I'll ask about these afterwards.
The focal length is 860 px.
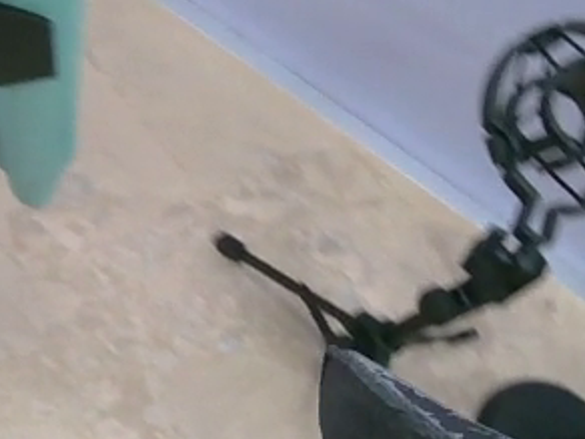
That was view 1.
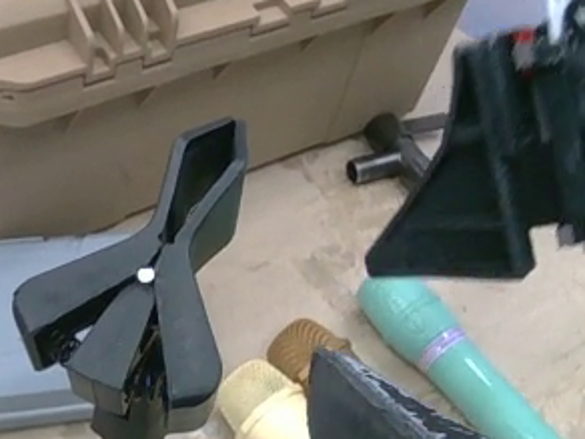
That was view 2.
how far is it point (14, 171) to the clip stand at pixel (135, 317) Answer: 13.6 inches
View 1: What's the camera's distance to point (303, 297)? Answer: 22.5 inches
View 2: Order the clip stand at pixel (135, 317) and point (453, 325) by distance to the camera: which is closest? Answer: the clip stand at pixel (135, 317)
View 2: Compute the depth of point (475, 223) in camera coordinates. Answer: 15.5 inches
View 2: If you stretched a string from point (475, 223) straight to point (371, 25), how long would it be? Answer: 11.4 inches
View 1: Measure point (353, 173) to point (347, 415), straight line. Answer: 21.4 inches
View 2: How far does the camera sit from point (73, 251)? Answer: 21.3 inches
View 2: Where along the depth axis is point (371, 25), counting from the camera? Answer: 25.4 inches
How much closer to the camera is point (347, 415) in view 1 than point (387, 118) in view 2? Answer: 24.2 inches
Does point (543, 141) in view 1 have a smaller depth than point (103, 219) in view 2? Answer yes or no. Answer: yes
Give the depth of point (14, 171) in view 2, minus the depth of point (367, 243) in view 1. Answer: -5.8 inches
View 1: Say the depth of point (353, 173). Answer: 26.6 inches
